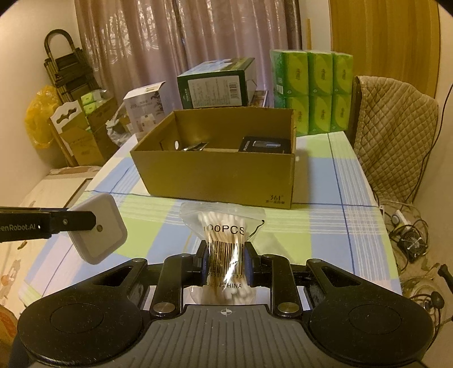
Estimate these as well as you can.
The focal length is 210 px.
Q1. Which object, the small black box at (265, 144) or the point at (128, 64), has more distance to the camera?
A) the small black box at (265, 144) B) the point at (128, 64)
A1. B)

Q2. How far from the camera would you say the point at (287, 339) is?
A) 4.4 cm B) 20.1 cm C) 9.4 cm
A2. A)

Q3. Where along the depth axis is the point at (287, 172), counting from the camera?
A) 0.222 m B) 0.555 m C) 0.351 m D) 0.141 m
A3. C)

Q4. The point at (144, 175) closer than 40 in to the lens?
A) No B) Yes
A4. B)

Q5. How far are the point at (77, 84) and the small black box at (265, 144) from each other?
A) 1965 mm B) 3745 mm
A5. A)

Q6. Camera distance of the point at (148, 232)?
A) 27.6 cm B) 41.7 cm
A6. B)

